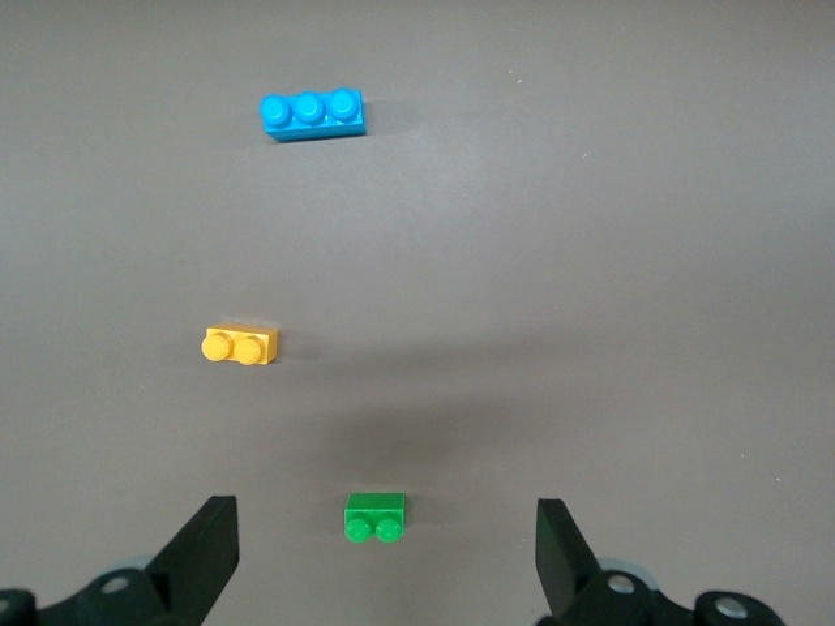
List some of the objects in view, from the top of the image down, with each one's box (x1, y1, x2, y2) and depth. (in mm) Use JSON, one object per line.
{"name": "blue toy brick", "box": [260, 87, 367, 142], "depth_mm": 465}
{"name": "yellow toy brick", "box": [201, 323, 281, 365], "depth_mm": 493}
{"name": "green toy brick", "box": [344, 493, 406, 543], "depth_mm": 531}

